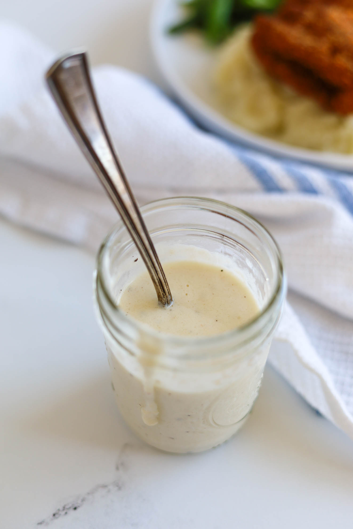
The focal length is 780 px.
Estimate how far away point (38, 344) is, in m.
0.362
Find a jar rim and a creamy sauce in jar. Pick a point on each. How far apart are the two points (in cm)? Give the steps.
Jar rim: pixel (206, 339), depth ≈ 26.7 cm
Creamy sauce in jar: pixel (186, 390), depth ≈ 29.1 cm
Offset in the image plane ≈ 2.2 cm
Depth offset = 29.1 - 26.7 = 2.4 cm
Distance = sqrt(offset in the image plane^2 + depth offset^2) = sqrt(2.2^2 + 2.4^2) = 3.3 cm
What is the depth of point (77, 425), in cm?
33.7
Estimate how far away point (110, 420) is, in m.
0.340
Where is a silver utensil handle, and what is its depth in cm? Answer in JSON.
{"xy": [103, 154], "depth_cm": 28.8}
